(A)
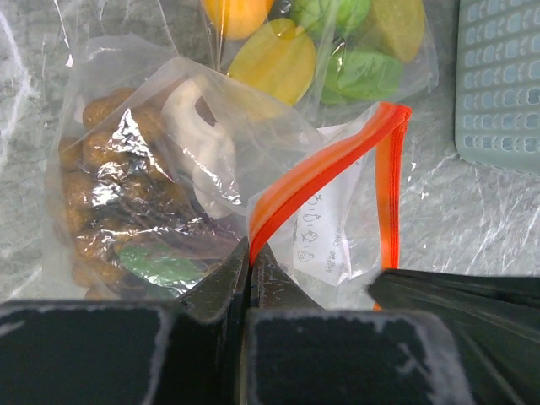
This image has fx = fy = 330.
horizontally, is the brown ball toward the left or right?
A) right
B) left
B
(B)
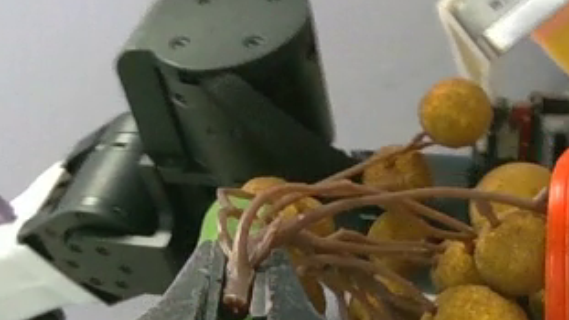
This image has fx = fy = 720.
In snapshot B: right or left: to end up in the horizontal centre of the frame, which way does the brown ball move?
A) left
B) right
A
